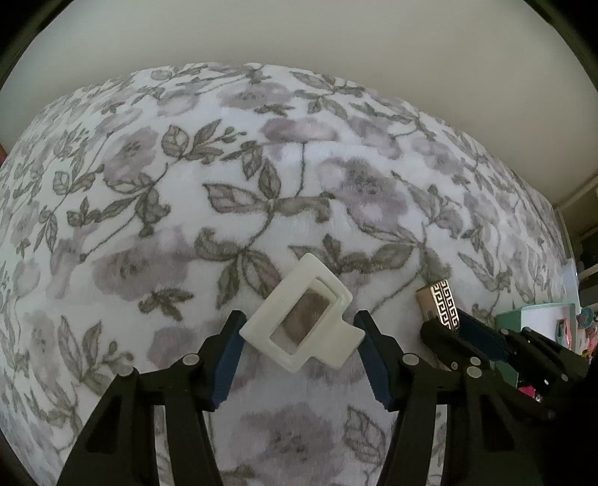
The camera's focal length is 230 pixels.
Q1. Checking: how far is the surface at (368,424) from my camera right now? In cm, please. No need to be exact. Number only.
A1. 11

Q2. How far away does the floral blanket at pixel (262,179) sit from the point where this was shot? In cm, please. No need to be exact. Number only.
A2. 16

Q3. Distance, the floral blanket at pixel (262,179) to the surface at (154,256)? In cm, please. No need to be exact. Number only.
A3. 9

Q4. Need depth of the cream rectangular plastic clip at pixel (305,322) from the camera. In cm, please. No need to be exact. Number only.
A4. 13

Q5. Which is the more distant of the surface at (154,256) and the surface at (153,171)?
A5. surface at (153,171)

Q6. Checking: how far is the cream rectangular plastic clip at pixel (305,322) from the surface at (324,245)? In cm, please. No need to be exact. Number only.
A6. 5

